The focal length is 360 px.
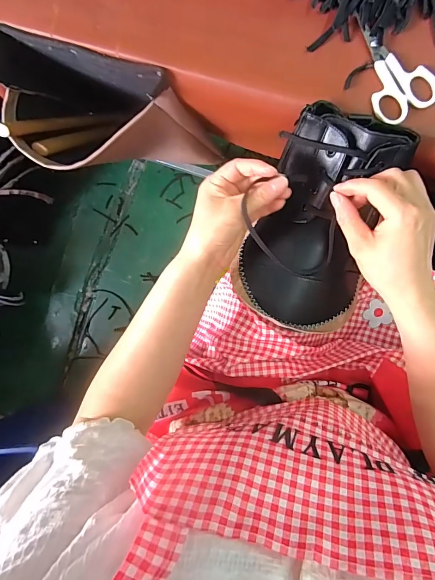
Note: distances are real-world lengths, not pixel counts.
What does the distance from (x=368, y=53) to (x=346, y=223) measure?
17.7 centimetres

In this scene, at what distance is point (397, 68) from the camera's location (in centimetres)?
33.9

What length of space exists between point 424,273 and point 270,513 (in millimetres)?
225

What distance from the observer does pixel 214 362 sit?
435mm

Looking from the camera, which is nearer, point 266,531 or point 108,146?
point 266,531

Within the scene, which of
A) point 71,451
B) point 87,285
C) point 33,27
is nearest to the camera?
point 71,451

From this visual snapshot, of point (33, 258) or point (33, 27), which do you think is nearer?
point (33, 27)

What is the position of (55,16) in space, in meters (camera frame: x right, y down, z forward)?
(-0.171, -0.292, 0.399)

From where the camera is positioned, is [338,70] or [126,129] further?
[126,129]

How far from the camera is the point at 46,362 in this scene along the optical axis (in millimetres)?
1233

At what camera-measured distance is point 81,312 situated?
1.187 metres

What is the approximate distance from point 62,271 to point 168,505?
1.080 metres

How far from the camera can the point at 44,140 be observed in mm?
517

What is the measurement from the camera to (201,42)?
0.385 m

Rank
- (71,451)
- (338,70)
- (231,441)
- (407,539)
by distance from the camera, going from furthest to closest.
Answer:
1. (338,70)
2. (71,451)
3. (231,441)
4. (407,539)

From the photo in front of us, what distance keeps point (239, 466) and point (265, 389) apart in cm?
17.3

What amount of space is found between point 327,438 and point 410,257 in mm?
162

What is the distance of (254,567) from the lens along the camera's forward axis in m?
0.198

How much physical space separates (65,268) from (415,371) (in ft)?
3.582

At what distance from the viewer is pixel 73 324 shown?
120.8 cm

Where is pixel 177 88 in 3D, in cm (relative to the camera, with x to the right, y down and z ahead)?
(-4.3, -22.3, 40.5)

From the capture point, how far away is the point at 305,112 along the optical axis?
340 millimetres

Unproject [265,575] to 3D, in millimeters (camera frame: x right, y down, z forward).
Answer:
(27, 152, 195)
